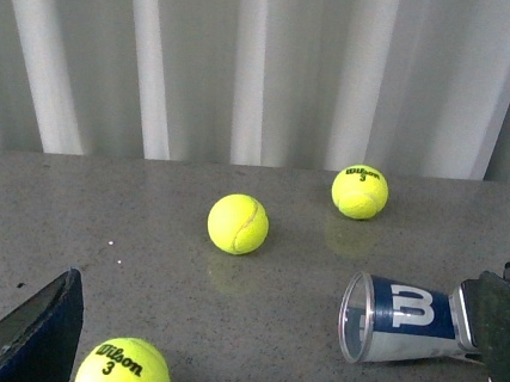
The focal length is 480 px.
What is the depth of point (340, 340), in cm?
42.0
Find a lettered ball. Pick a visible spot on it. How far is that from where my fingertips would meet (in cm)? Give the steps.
Where the fingertips would meet: pixel (272, 291), depth ≈ 10.2 cm
Lettered ball: pixel (358, 189), depth ≈ 58.0 cm
Ahead = object depth - fingertip depth = 58.0 - 10.2 = 47.8 cm
Right of the fingertips ≈ 14.8 cm
Down from the fingertips ≈ -2.4 cm
Distance = sqrt(ahead^2 + right^2 + down^2) = sqrt(47.8^2 + 14.8^2 + (-2.4)^2) = 50.1 cm
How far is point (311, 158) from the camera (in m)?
0.728
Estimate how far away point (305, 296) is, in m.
0.484
